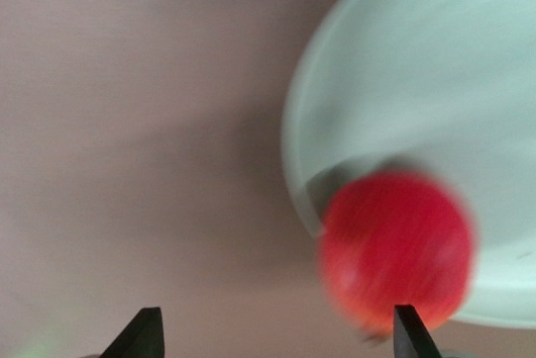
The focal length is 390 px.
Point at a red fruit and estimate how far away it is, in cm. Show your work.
Pixel: (397, 244)
Endpoints: (320, 262), (472, 240)
Apparent size = sqrt((472 - 320)^2 + (262 - 240)^2) = 154 px
Physical size ≈ 7.1 cm
Distance = focal length * physical size / apparent size = 390 * 7.1 / 154 = 18.0 cm
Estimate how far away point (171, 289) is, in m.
0.353
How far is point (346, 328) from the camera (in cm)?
32.3
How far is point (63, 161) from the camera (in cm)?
28.4
